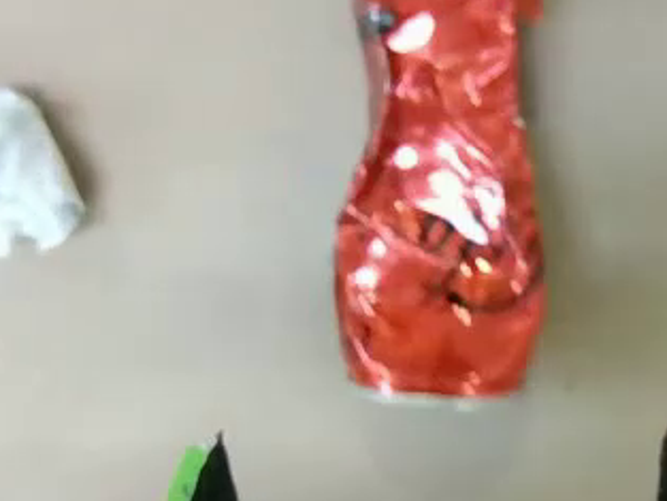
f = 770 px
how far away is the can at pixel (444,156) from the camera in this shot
18.7 cm.
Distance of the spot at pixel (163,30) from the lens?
24.2 cm.
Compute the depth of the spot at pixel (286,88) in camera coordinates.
23.5 cm.
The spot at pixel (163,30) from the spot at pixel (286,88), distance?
4.7 cm.
